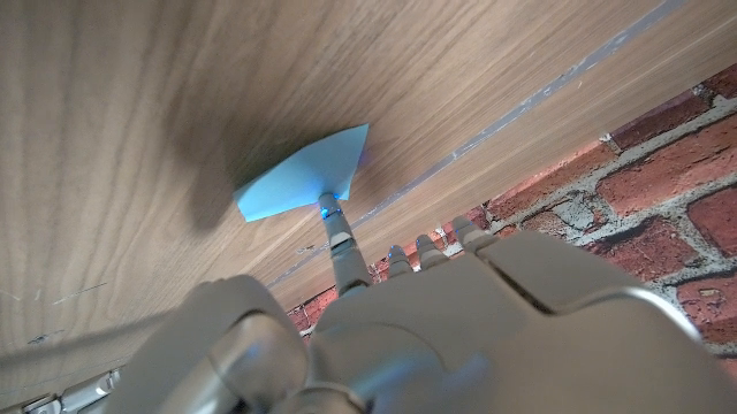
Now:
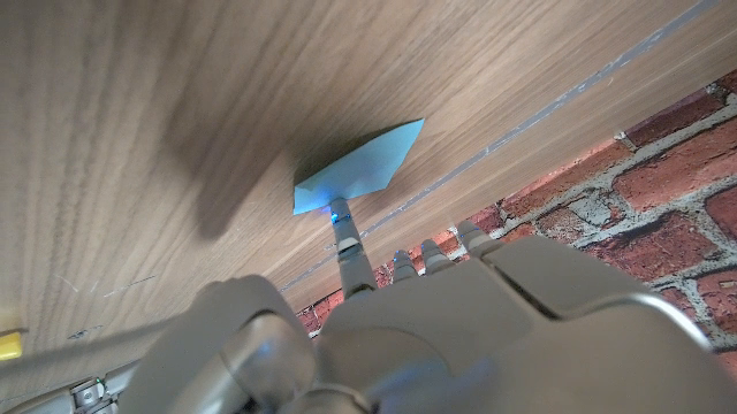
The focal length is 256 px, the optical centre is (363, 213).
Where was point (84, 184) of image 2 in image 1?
out of view
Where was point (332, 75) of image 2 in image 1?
[242, 83]
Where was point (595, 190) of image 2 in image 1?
[579, 193]
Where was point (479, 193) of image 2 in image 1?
[459, 196]
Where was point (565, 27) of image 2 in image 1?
[510, 29]
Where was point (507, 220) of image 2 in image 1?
[492, 222]
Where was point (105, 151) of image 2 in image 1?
out of view
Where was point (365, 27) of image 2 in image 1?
[264, 32]
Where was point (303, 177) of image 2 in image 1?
[241, 185]
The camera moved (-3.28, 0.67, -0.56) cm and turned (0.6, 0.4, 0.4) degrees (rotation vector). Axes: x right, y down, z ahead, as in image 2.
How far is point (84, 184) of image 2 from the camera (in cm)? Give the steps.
Same point in image 1: out of view, so can't triangulate
Depth ≈ 9.8 cm
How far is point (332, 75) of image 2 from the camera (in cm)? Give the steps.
Same point in image 1: (242, 83)
Lens distortion: small, but non-square pixels can throw off triangulation
Depth ≈ 9.8 cm
